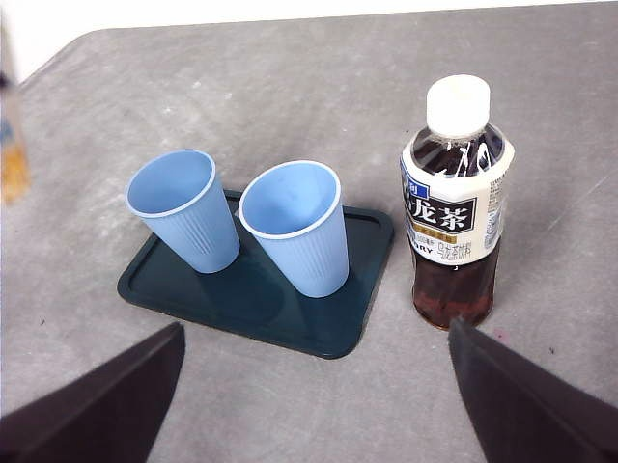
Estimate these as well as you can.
Need to know how much deeper the spot at (110,85) is than the spot at (567,362). -> 42.5 centimeters
What's the 3D distance the spot at (110,85) to the spot at (567,362)? -> 76.6 centimeters
What is the direct line distance between the spot at (430,434) and the spot at (280,92)? -> 48.5 centimeters
Roughly how much farther back than the spot at (602,111) is the spot at (280,92)? -> 15.7 centimeters
